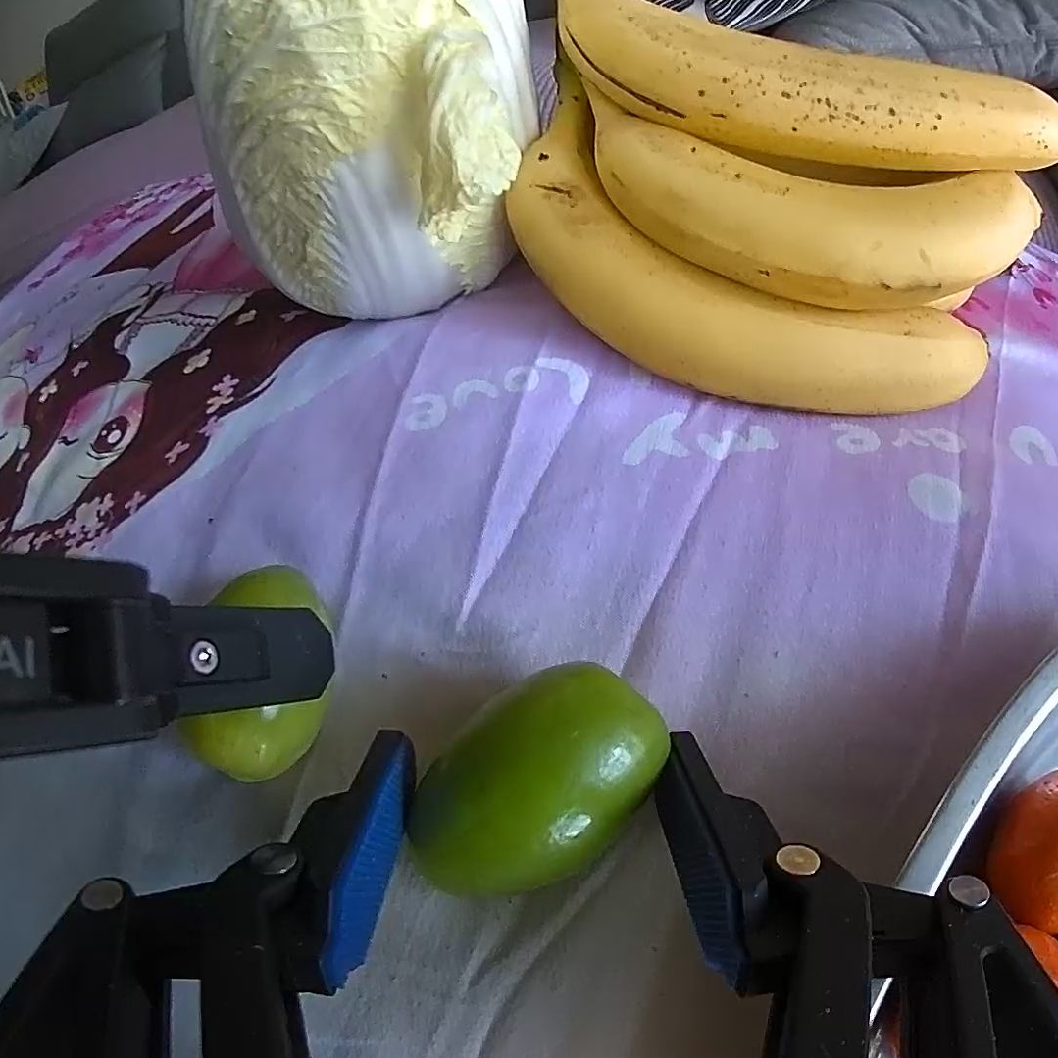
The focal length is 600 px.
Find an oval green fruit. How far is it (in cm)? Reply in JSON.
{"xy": [546, 773], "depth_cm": 9.8}
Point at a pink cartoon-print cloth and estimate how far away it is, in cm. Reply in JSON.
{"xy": [824, 595], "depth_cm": 13.3}
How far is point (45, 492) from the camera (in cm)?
20.1
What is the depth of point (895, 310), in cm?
14.5
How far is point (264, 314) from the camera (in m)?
0.225
